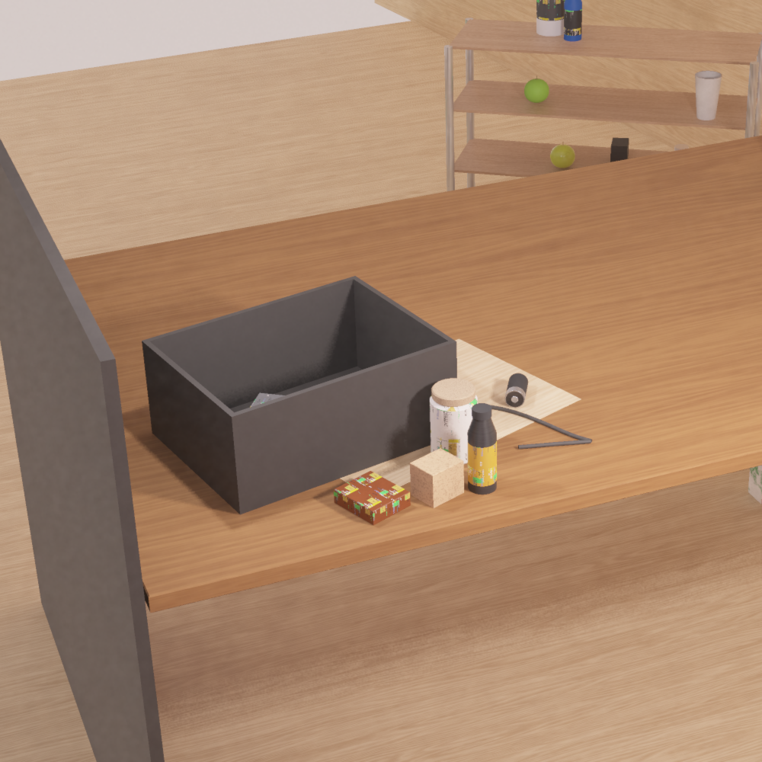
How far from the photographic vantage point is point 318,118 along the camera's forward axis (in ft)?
21.069

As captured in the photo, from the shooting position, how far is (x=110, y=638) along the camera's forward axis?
8.976ft

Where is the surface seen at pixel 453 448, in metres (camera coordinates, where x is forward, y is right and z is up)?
(2.704, 0.112, -0.105)

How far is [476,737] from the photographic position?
337.4cm

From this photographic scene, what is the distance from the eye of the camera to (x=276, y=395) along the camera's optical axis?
2.867m

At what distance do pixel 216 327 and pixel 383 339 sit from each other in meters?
0.286

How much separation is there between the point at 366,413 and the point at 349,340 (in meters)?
0.328

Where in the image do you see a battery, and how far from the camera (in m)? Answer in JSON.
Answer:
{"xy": [516, 390], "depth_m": 2.864}

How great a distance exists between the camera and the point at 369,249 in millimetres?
3454

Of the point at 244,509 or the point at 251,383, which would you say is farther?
the point at 251,383

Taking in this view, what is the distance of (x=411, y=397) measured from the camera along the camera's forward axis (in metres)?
2.721

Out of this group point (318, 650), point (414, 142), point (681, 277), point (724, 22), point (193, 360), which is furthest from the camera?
point (414, 142)

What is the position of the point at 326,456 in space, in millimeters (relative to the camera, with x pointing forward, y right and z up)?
(2673, -84, -115)

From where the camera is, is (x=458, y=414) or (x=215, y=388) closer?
(x=458, y=414)

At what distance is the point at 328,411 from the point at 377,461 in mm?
146

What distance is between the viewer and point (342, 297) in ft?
9.654

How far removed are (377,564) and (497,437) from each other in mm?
1162

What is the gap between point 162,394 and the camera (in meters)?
2.756
